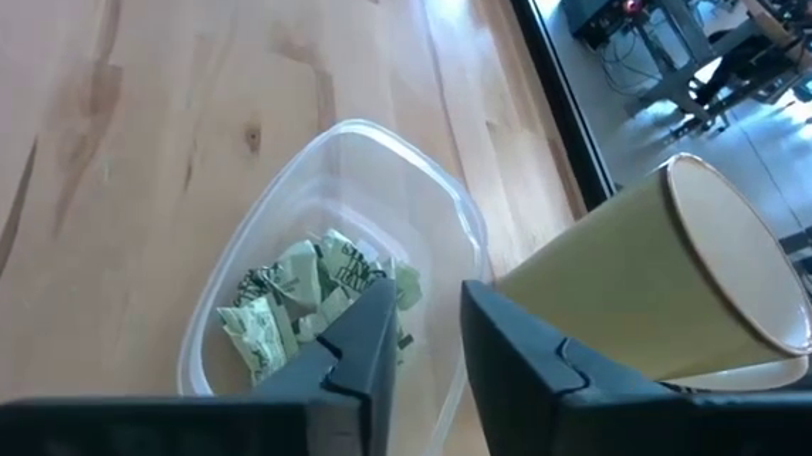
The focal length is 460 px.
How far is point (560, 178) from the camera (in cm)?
38.2
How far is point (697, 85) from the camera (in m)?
2.902
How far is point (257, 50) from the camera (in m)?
0.263
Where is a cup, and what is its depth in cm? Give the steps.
Location: (663, 280)
Opposite edges: (598, 209), (713, 371)
Size in pixels = √((713 - 598)² + (371 - 209)²) = 199 px
Real size ≈ 8.3 cm
Depth = focal length × real size / size in pixels = 460 × 8.3 / 199 = 19.2 cm
